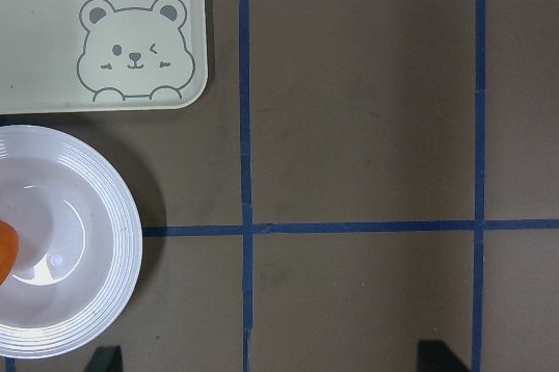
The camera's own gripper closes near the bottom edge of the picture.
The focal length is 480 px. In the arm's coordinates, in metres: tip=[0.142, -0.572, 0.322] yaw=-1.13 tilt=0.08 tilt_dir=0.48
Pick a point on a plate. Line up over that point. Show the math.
Plate: pixel (33, 177)
Spot straight below the gripper: (245, 233)
Error right in the picture ≈ -0.207 m
Error up in the picture ≈ 0.061 m
Picture right, in the arm's axes = (cos(yaw), sin(yaw)) = (cos(-1.13), sin(-1.13)) = (0.427, -0.904)
Picture up, in the arm's axes = (-sin(yaw), cos(yaw)) = (0.904, 0.427)
Move = error right × picture right + error up × picture up = -0.207 × (0.427, -0.904) + 0.061 × (0.904, 0.427) = (-0.033, 0.213) m
New position = tip + move = (0.142, -0.572) + (-0.033, 0.213) = (0.109, -0.359) m
Length of the move = √((-0.033)² + 0.213²) = 0.216 m
Lined up to begin with (within 0.02 m)? 0.216 ≥ 0.02, so no
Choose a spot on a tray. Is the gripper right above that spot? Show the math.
Tray: pixel (43, 21)
Spot straight below the gripper: (245, 233)
Error right in the picture ≈ -0.195 m
Error up in the picture ≈ 0.213 m
Picture right, in the arm's axes = (cos(yaw), sin(yaw)) = (cos(-1.13), sin(-1.13)) = (0.427, -0.904)
Picture up, in the arm's axes = (-sin(yaw), cos(yaw)) = (0.904, 0.427)
Move = error right × picture right + error up × picture up = -0.195 × (0.427, -0.904) + 0.213 × (0.904, 0.427) = (0.109, 0.267) m
New position = tip + move = (0.142, -0.572) + (0.109, 0.267) = (0.251, -0.305) m
Length of the move = √(0.109² + 0.267²) = 0.288 m
Lined up (within 0.02 m)? 0.288 ≥ 0.02, so no
